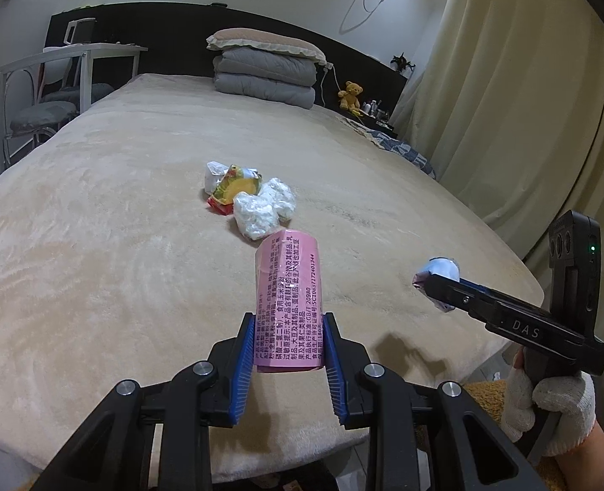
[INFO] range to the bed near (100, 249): 0.200 metres
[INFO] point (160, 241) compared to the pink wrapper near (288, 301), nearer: The pink wrapper near (288, 301)
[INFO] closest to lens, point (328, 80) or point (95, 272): Point (95, 272)
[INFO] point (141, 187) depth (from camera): 0.285 metres
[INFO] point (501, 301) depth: 0.131 metres
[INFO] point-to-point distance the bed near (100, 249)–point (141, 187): 0.116 metres
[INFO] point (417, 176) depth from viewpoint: 0.991 metres
